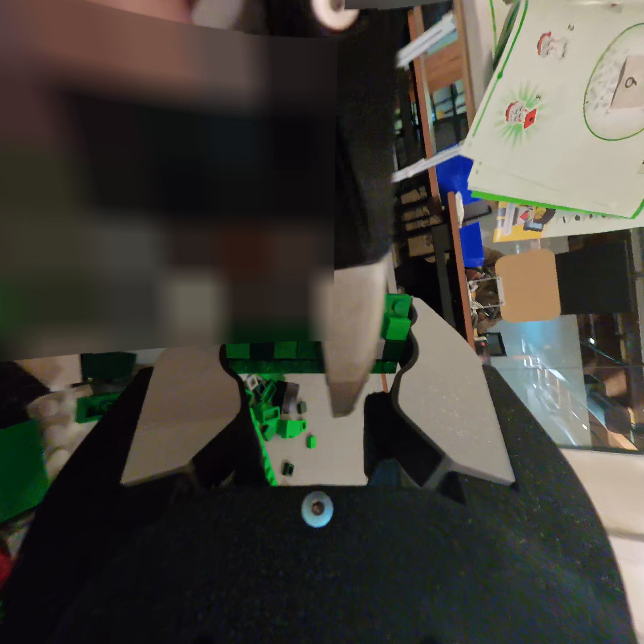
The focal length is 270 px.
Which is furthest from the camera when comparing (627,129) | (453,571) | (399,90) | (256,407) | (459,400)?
(399,90)

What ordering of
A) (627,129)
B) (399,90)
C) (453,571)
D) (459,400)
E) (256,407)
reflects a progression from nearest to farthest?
(453,571), (459,400), (256,407), (627,129), (399,90)

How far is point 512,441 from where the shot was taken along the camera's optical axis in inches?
2.57

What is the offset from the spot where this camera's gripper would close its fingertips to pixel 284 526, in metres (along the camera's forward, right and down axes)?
(-0.097, -0.005, 0.045)

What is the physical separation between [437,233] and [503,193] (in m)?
1.345

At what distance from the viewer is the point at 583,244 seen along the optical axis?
2.802 metres

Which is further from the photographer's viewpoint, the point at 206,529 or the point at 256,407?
the point at 256,407

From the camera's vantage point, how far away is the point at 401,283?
1.726 m

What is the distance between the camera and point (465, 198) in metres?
1.651

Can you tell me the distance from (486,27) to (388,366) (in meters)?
0.385

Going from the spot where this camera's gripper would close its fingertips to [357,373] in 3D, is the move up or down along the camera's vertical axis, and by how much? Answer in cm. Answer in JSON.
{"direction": "down", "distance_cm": 2.4}

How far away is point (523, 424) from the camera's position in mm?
69

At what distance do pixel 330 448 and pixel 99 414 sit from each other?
0.190 m

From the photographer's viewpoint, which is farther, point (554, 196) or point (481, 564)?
point (554, 196)

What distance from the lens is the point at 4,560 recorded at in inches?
2.83

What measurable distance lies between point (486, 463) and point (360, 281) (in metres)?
0.050

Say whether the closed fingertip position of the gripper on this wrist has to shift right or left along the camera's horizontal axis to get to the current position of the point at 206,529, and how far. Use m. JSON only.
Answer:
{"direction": "left", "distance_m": 0.019}

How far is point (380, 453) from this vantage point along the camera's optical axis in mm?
102

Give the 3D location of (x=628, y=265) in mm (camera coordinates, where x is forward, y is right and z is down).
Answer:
(1070, 1214, -223)

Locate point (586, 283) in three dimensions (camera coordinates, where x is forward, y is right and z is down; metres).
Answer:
(1.179, 1.154, -0.168)

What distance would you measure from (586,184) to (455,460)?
0.357 m

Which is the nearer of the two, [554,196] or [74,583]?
[74,583]

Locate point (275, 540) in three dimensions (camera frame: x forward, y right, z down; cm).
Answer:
(4.6, -0.8, 3.7)

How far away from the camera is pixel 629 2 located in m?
0.226

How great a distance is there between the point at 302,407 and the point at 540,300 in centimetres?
154.0

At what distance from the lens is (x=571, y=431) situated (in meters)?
3.105

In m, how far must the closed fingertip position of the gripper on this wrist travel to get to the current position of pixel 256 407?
0.074
